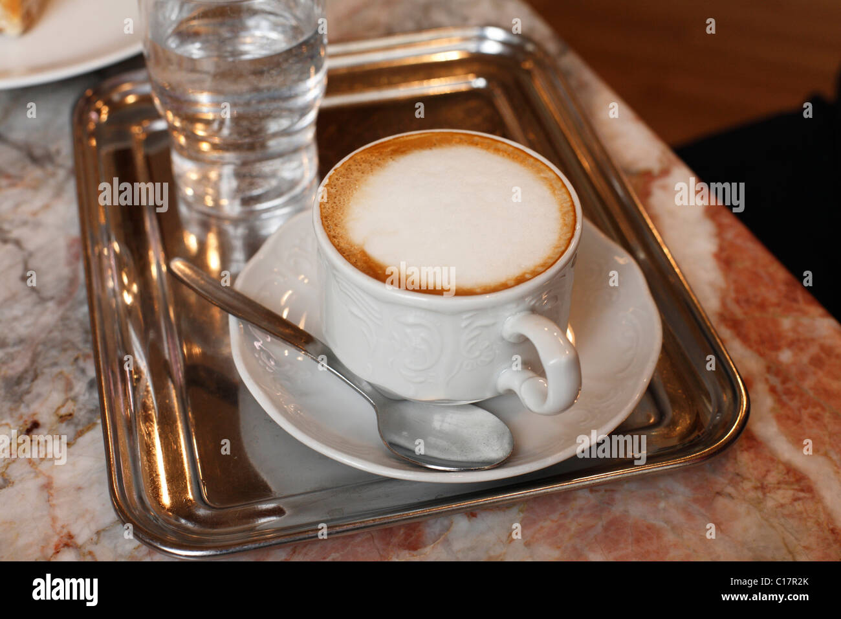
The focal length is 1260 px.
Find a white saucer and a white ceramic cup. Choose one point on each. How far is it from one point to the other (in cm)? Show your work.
White saucer: at (354, 425), depth ≈ 42.8 cm
White ceramic cup: at (454, 329), depth ≈ 39.5 cm
Offset in the image plane ≈ 4.7 cm
Depth offset = 42.8 - 39.5 = 3.3 cm
Distance = √(offset in the image plane² + depth offset²) = √(4.7² + 3.3²) = 5.7 cm
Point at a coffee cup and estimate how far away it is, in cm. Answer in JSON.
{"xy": [467, 304], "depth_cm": 38.7}
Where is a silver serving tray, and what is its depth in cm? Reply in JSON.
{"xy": [194, 336], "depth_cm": 47.3}
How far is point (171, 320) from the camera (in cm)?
48.1
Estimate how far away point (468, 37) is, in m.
0.62
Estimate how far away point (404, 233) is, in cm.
41.2
